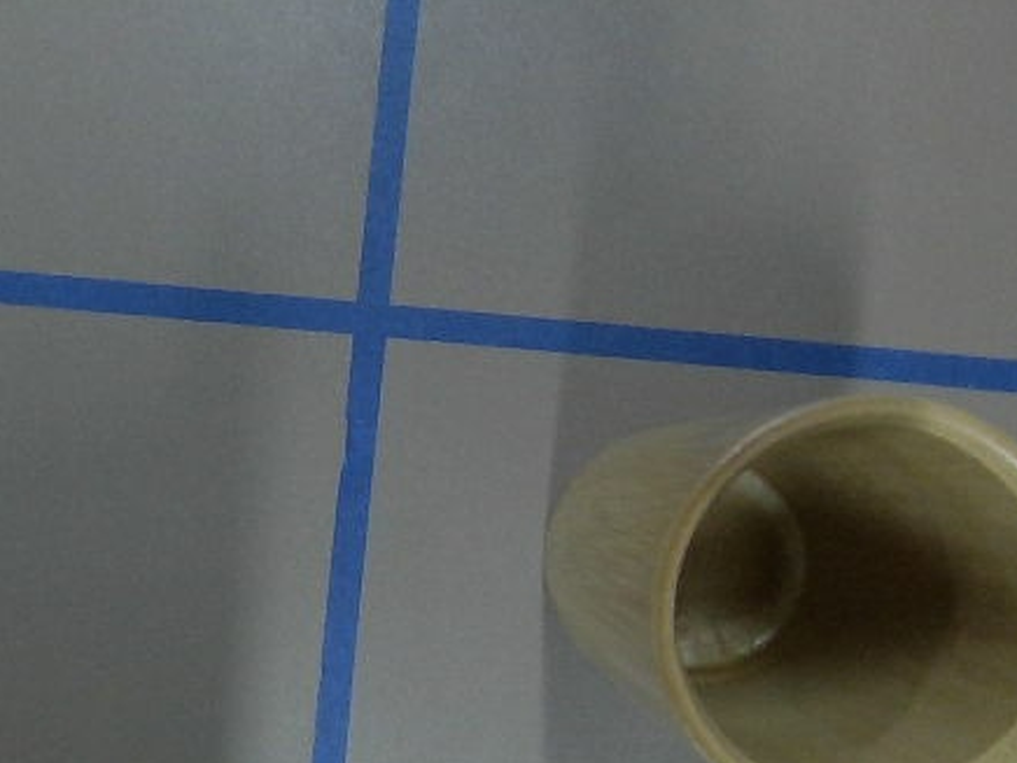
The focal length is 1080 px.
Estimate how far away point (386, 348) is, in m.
0.323
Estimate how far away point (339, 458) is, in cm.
32.2
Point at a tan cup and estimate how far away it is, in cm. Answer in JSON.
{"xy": [850, 584], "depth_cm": 29.0}
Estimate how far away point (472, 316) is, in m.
0.323
